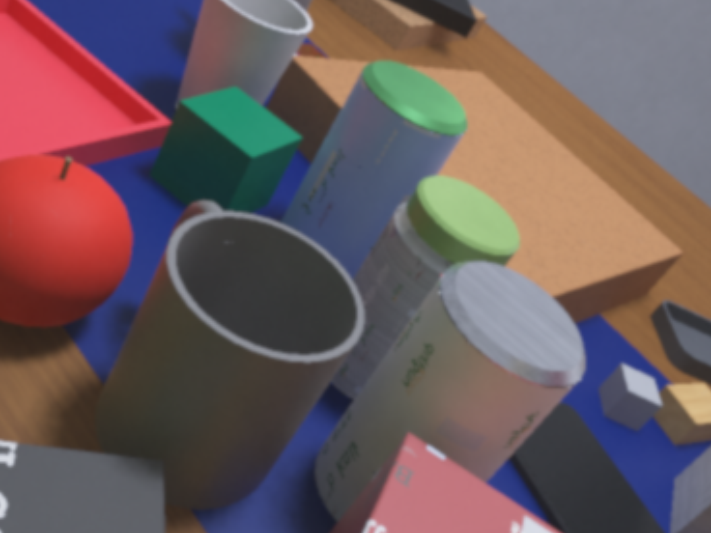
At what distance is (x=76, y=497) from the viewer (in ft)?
0.908

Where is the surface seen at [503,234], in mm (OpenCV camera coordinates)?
(69, -15, 374)

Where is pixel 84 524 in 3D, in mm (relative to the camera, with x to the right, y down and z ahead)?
(-89, 84, 271)

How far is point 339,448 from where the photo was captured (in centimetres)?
34.8

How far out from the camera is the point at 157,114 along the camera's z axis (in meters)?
0.501

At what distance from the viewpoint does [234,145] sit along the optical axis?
0.446 meters

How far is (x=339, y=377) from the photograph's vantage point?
1.338ft

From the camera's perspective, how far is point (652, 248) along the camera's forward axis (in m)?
0.629

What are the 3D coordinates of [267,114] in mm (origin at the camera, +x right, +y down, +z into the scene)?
(-53, -91, 488)

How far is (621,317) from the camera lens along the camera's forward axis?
0.631 meters

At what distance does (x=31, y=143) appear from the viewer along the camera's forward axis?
1.470 feet

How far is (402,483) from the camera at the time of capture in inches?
11.03
